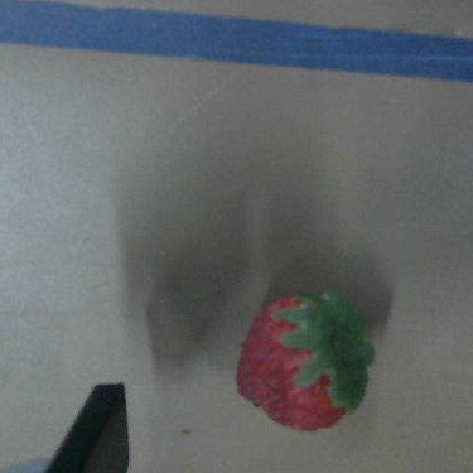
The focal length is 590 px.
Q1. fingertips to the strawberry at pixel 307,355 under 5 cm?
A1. yes

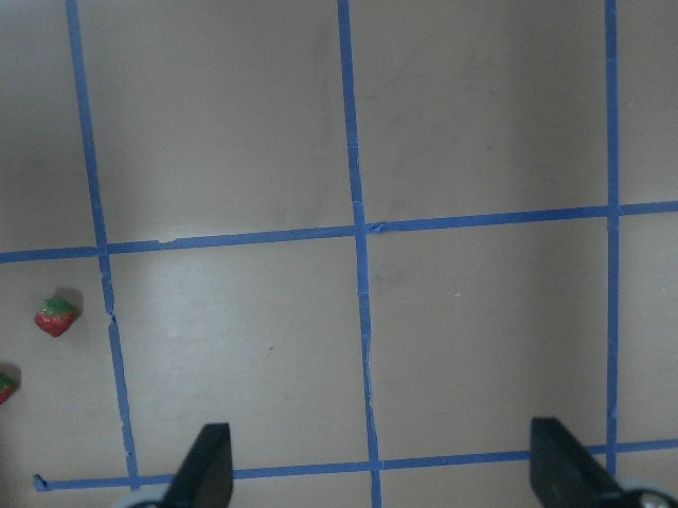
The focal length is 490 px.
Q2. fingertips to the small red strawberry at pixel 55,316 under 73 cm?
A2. yes

